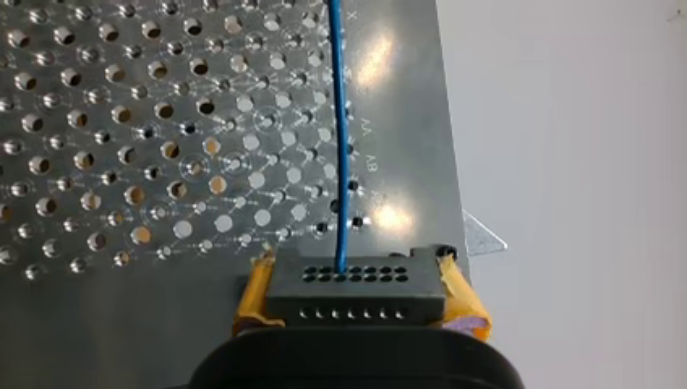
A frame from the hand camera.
Question: Can you tell if the spot at pixel (x=451, y=190) is more than 6 in away from the camera? True or false?
Answer: True.

Question: Can you tell if the spot at pixel (x=478, y=279) is more than 7.3 in away from the camera? True or false?
Answer: True.

Question: Can you tell if the spot at pixel (x=237, y=200) is more than 4 in away from the camera? True or false?
Answer: True.

Question: Can you tell if the spot at pixel (x=606, y=26) is more than 30 in away from the camera? True or false?
Answer: False.

Question: Can you tell if the spot at pixel (x=517, y=86) is more than 7 in away from the camera? True or false?
Answer: True.

Question: Can you tell if the spot at pixel (x=235, y=169) is more than 20 in away from the camera? True or false?
Answer: False.

